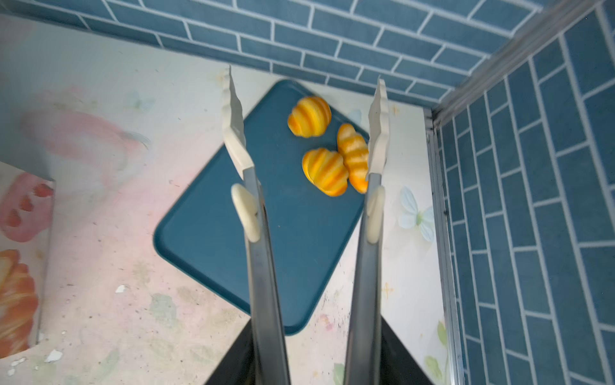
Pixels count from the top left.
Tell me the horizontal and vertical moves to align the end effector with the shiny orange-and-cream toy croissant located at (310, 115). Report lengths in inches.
0.1 right, 1.6 up
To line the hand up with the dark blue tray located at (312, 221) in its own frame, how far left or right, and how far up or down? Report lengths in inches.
0.2 right, 4.6 down
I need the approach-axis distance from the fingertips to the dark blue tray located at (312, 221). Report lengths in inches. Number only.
10.7
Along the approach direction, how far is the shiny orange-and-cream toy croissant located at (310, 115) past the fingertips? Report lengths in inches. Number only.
14.0
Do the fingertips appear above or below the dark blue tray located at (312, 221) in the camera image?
below
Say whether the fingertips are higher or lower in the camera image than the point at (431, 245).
lower
